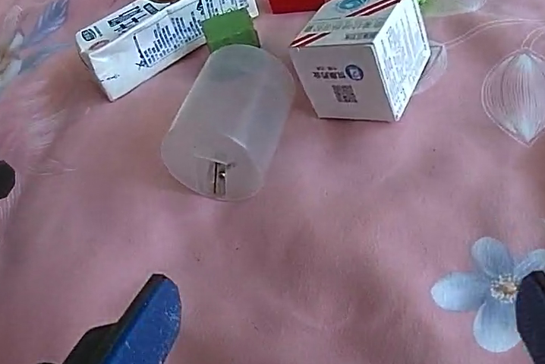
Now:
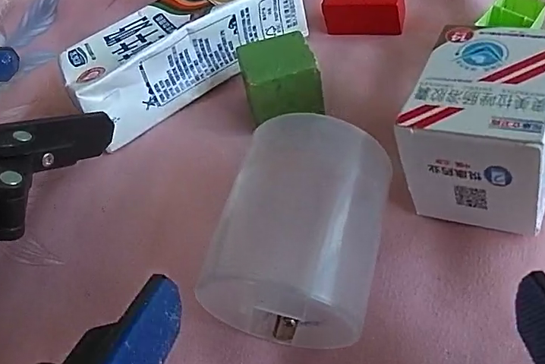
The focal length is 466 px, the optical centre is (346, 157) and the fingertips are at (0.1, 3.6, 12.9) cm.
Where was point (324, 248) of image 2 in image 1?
[238, 116]
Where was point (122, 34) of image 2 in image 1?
[121, 18]
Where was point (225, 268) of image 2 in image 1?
[176, 136]
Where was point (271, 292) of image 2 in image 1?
[205, 142]
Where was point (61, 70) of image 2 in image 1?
[77, 44]
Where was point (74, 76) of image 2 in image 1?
[87, 46]
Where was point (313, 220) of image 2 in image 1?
[234, 107]
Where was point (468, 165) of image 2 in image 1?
[335, 67]
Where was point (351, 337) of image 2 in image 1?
[258, 178]
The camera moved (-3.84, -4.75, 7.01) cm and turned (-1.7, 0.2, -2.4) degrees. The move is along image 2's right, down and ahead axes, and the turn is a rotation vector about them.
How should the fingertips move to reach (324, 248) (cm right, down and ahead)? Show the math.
Match in image 1: (238, 116)
Lens distortion: small
Corrected for the turn = (238, 116) rotated by (1.7, -0.2, 2.4) degrees = (238, 97)
Disparity in y = 97 − 248 = -151 px
Pixels from centre = 97 − 157 = -60 px
Depth = (focal length × move down − pixels from centre × move ahead) / disparity = (466 × (-4.75) − (-60) × 7.01) / (-151) = (-2213.5 − (-420.6)) / (-151) = -1792.9 / (-151) = 11.9 cm
Right of the camera = (x − centre x) × depth / focal length = (324 − 346) × 11.9 / 466 = -0.6 cm
Down from the camera = (y − centre y) × depth / focal length = (248 − 157) × 11.9 / 466 = 2.3 cm
Offset = (right, down, depth) − fingertips = (-0.6, 2.3, 11.9) − (0.1, 3.6, 12.9) = (-0.7, -1.3, -1.0) cm
Would the fingertips close on that exact spot? maybe
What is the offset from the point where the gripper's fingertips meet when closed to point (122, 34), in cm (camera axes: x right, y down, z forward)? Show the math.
Match in image 1: (121, 18)
Lens distortion: too large to triangulate
Estimated depth ≈ 20.4 cm
Right of the camera ≈ -10.9 cm
Down from the camera ≈ -6.0 cm
Offset = (right, down, depth) − fingertips = (-10.9, -6.0, 20.4) − (0.1, 3.6, 12.9) = (-11.0, -9.6, 7.5) cm
Would the fingertips close on that exact spot? no
